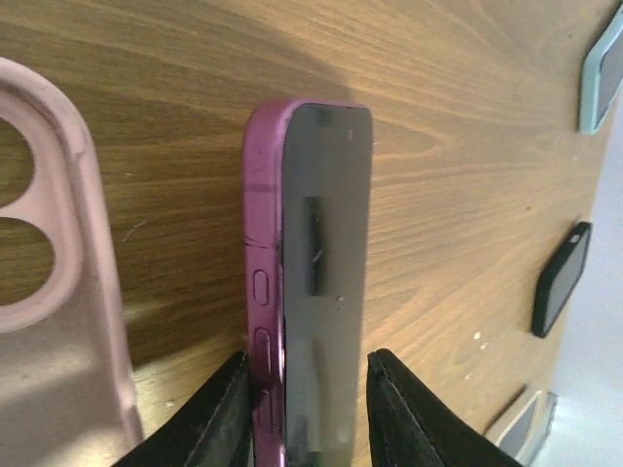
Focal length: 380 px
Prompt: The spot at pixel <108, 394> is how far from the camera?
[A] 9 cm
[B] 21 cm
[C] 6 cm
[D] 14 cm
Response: [A]

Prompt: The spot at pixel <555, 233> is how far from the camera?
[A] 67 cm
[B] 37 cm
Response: [B]

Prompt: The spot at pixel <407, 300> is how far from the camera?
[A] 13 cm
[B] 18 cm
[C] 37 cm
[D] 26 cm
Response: [B]

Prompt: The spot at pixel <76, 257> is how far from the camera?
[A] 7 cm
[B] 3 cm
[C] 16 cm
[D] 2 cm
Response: [A]

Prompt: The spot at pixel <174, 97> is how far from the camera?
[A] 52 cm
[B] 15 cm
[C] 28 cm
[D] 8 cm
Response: [D]

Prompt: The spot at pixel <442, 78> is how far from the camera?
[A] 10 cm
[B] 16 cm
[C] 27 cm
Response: [B]

